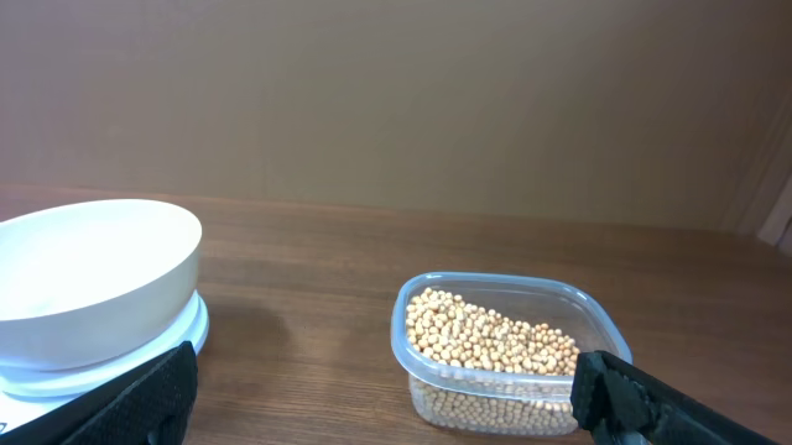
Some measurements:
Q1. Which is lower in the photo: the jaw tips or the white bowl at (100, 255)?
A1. The jaw tips.

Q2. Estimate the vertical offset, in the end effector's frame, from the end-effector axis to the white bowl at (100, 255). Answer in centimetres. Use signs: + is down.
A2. 10.6

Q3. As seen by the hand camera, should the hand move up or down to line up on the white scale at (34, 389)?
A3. down

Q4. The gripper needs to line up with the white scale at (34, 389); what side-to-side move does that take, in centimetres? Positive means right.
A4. -23.3

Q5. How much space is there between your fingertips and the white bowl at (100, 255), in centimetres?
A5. 37.5

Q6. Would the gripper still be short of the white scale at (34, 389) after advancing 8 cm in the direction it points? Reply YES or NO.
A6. YES.

